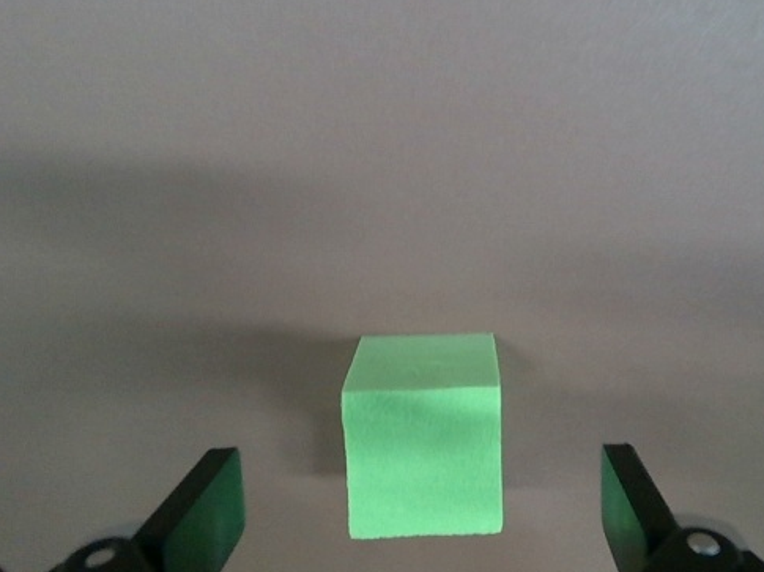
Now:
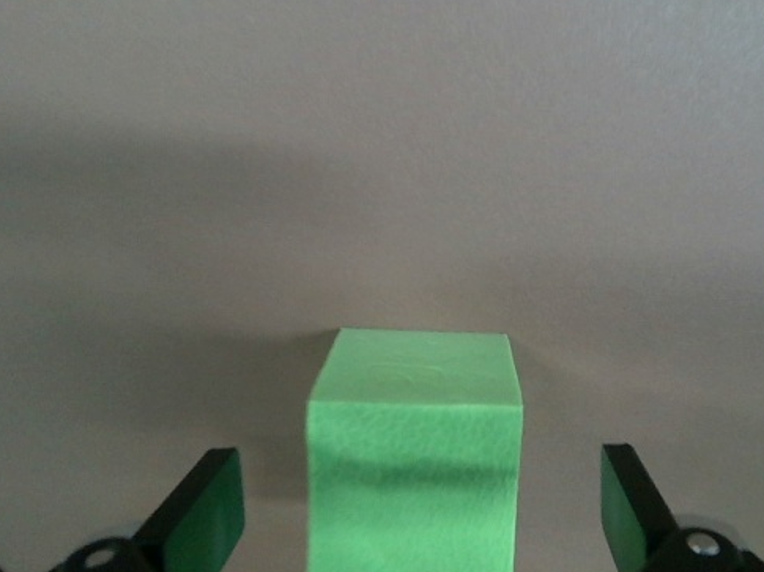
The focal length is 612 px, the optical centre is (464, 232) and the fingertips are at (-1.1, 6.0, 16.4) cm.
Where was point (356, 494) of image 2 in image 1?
[381, 459]
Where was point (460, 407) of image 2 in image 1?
[454, 390]
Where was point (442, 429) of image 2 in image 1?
[442, 407]
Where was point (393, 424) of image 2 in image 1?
[405, 405]
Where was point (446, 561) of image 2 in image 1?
[451, 507]
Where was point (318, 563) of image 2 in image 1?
[357, 513]
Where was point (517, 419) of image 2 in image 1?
[497, 397]
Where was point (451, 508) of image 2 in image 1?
[452, 466]
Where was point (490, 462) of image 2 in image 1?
[479, 430]
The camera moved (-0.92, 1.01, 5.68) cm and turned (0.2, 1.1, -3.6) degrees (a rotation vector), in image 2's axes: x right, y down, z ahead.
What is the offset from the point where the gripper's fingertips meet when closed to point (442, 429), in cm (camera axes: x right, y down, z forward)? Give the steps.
Same point in image 1: (442, 407)
Lens distortion: small, but the shift is too small to rely on once the turn is undone
Depth by eye ≈ 15.4 cm
Right of the camera = (x - centre x) · depth / focal length = (442 - 464) · 15.4 / 612 = -0.6 cm
Down from the camera = (y - centre y) · depth / focal length = (429 - 232) · 15.4 / 612 = 5.0 cm
From the fingertips = (right, down, depth) - fingertips = (-0.6, 5.0, 15.4) - (-1.1, 6.0, 16.4) = (0.5, -1.0, -1.0) cm
Is that point where the fingertips would close? maybe
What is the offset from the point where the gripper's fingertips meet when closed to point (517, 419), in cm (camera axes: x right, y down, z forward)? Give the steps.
Same point in image 1: (497, 397)
Lens distortion: small
Without the rotation = (497, 397) rotated by (-0.2, -1.1, 3.6) degrees = (475, 401)
Shift in x = 475 - 517 = -42 px
Pixels from centre = 475 - 464 = 11 px
Depth = (focal length · move right - pixels from centre · move ahead) / shift = (612 · (-0.92) - 11 · 5.68) / (-42) = (-563.04 - 62.48) / (-42) = -625.52 / (-42) = 14.9 cm
Right of the camera = (x - centre x) · depth / focal length = (517 - 464) · 14.9 / 612 = 1.3 cm
Down from the camera = (y - centre y) · depth / focal length = (419 - 232) · 14.9 / 612 = 4.6 cm
From the fingertips = (right, down, depth) - fingertips = (1.3, 4.6, 14.9) - (-1.1, 6.0, 16.4) = (2.4, -1.4, -1.5) cm
Is that point where the fingertips would close? maybe
